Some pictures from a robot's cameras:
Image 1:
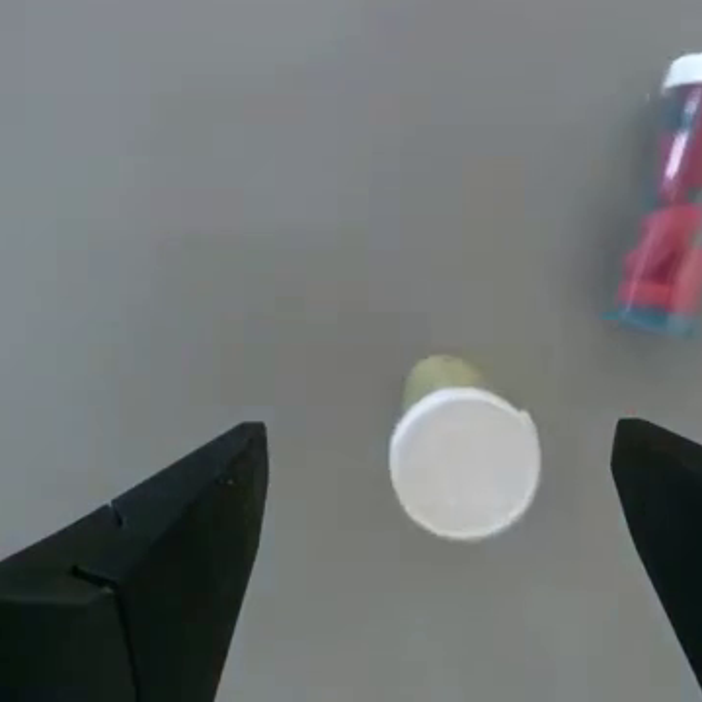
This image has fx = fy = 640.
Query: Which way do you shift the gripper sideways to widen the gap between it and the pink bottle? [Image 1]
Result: left
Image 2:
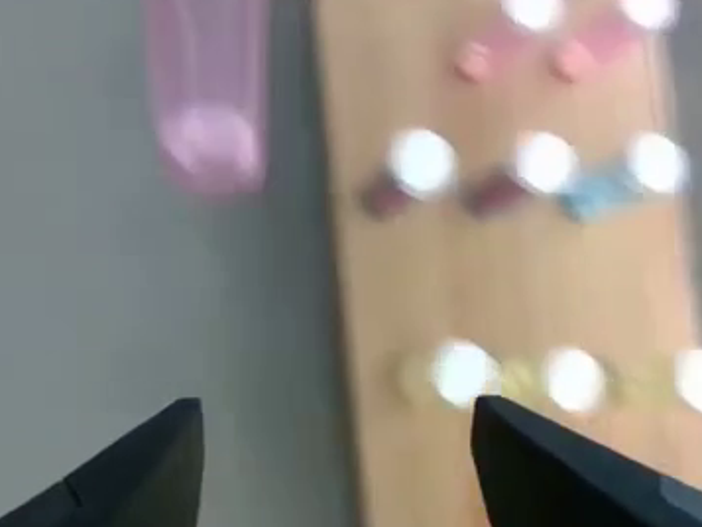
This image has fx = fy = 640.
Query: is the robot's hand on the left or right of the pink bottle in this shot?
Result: left
